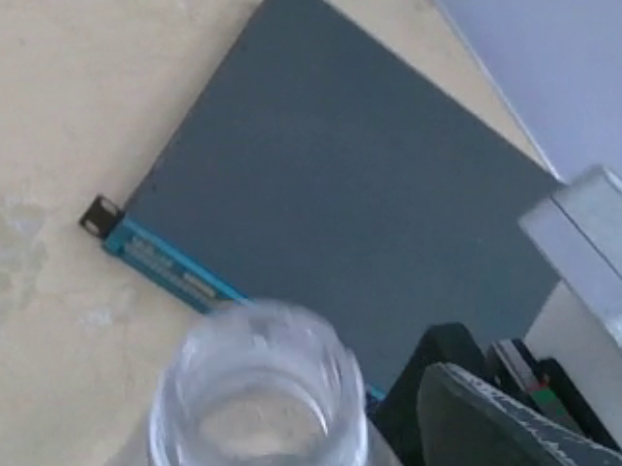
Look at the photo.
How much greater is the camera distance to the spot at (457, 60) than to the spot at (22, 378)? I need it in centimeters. about 35.7 cm
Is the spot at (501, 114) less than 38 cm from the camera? no
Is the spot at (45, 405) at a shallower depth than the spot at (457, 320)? yes
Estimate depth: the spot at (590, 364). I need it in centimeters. about 22.0 cm
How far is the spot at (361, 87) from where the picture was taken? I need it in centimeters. about 67.1 cm
